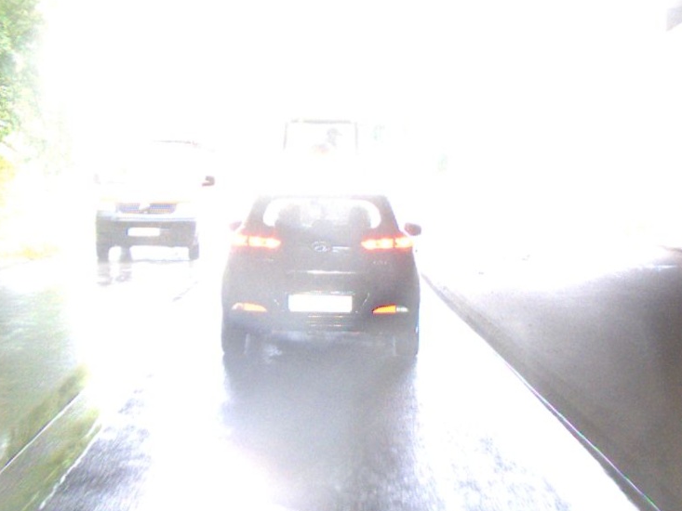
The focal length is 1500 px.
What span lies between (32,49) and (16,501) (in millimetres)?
21430

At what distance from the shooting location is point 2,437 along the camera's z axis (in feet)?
29.4

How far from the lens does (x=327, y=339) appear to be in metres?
12.3

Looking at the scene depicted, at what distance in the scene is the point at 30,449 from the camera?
8605mm

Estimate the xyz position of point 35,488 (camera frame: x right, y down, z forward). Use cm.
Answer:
(-150, 109, 744)

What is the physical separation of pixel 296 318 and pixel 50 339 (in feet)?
9.56

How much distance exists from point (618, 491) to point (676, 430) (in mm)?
1021

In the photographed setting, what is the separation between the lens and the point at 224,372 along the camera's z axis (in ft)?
39.3

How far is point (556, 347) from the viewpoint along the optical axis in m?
12.6

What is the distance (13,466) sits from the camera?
7996mm

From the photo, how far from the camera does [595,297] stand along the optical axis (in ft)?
56.7

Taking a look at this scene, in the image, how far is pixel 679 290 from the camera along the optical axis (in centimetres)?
1809

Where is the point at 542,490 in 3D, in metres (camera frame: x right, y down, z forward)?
(1.02, 1.12, 7.63)

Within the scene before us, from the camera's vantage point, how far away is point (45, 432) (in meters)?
8.98

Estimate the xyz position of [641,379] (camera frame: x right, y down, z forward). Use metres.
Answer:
(2.14, 0.84, 10.73)
